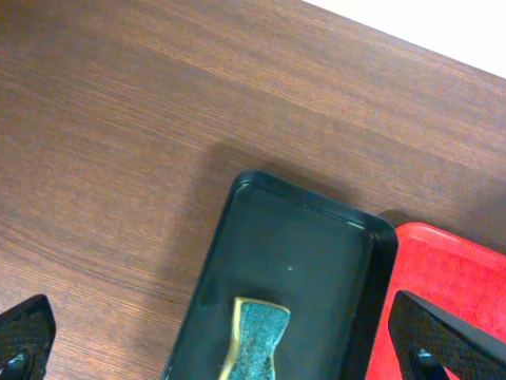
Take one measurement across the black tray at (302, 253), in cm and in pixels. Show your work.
Physical span ≈ 18.7 cm
Edge pixels: (203, 271), (374, 334)
Span in pixels = √((374 − 203)² + (334 − 271)²) = 182 px
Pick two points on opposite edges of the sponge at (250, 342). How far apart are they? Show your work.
Physical span ≈ 4.5 cm
Edge pixels: (231, 338), (275, 347)
Span in pixels = √((275 − 231)² + (347 − 338)²) = 45 px
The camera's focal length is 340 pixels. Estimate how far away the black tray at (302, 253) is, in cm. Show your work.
Distance = focal length × physical span / span in pixels = 340 × 18.7 / 182 = 34.9 cm
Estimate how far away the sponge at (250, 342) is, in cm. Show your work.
Distance = focal length × physical span / span in pixels = 340 × 4.5 / 45 = 34.0 cm
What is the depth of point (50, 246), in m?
0.357
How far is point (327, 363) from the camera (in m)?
0.363
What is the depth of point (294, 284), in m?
0.376
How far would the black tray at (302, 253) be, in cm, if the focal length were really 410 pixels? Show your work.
Distance = focal length × physical span / span in pixels = 410 × 18.7 / 182 = 42.1 cm
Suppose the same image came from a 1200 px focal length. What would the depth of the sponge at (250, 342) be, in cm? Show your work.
Distance = focal length × physical span / span in pixels = 1200 × 4.5 / 45 = 120.0 cm
